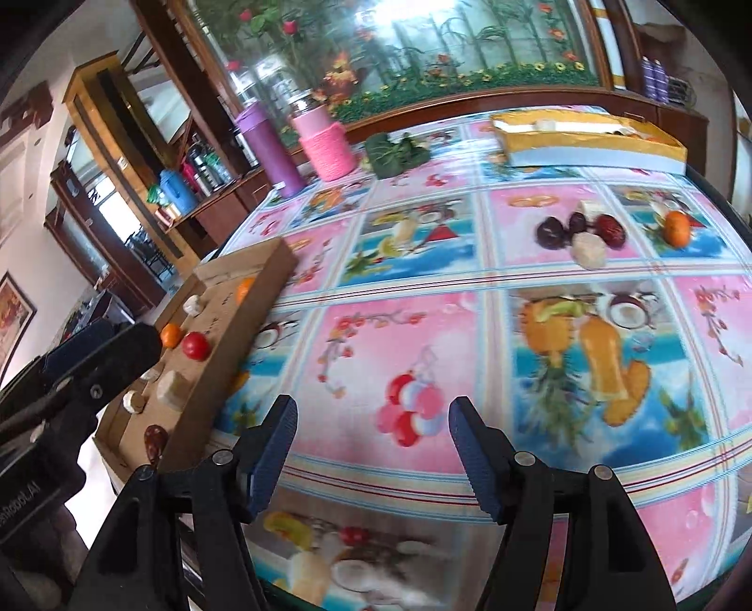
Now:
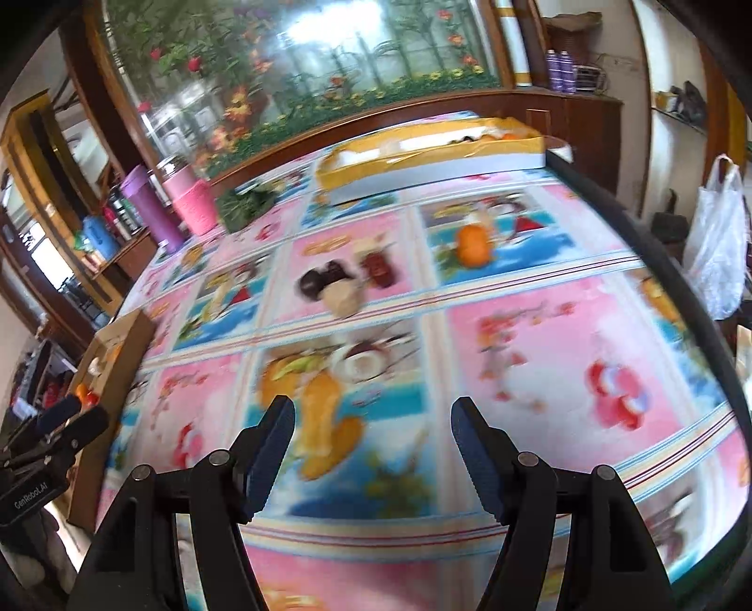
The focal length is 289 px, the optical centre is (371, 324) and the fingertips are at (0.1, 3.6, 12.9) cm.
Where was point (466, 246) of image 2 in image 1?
[676, 229]
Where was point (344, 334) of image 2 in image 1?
[599, 284]
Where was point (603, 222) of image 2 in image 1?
[738, 233]
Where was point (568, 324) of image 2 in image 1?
[739, 306]
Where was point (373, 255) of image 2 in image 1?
[607, 217]
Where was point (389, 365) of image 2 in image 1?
[649, 317]
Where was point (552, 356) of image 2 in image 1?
[737, 327]
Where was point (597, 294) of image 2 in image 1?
[747, 288]
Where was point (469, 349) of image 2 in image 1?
[696, 312]
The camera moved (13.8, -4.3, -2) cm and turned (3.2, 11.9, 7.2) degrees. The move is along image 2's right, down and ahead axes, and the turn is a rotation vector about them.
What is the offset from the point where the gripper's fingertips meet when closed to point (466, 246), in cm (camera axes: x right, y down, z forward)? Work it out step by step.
Same point in image 1: (676, 229)
Lens distortion: too large to triangulate
Depth by eye ≈ 19.0 cm
Right of the camera ≈ 6.7 cm
Down from the camera ≈ -5.4 cm
Offset = (right, down, depth) − fingertips = (6.7, -5.4, 19.0) − (0.1, 3.6, 12.9) = (6.6, -9.0, 6.1) cm
Between the fingers? no
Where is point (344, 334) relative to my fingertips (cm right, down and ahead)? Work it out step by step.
Same point in image 1: (599, 284)
Lens distortion: too large to triangulate
Depth by eye ≈ 20.3 cm
Right of the camera = (x − centre x) × depth ÷ focal length = (344 − 371) × 20.3 ÷ 289 = -1.9 cm
Down from the camera = (y − centre y) × depth ÷ focal length = (334 − 324) × 20.3 ÷ 289 = 0.7 cm
Offset = (right, down, depth) − fingertips = (-1.9, 0.7, 20.3) − (0.1, 3.6, 12.9) = (-2.0, -2.9, 7.4) cm
Between the fingers? no
